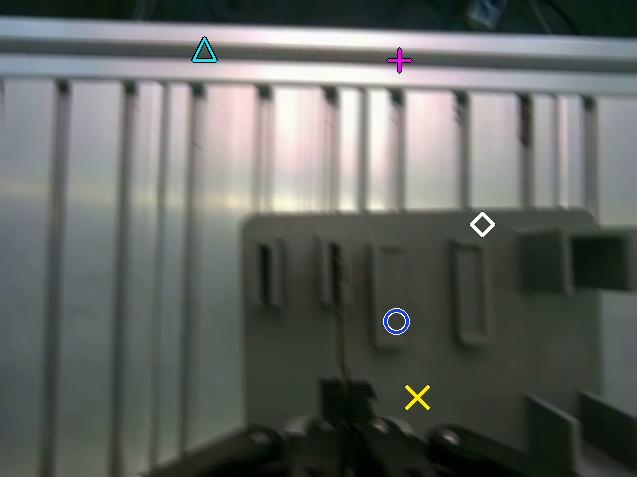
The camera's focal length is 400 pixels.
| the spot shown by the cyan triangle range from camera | 23.5 cm |
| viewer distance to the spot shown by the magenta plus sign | 23.9 cm |
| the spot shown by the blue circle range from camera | 21.5 cm |
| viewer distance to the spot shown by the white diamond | 22.8 cm |
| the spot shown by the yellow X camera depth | 22.2 cm |
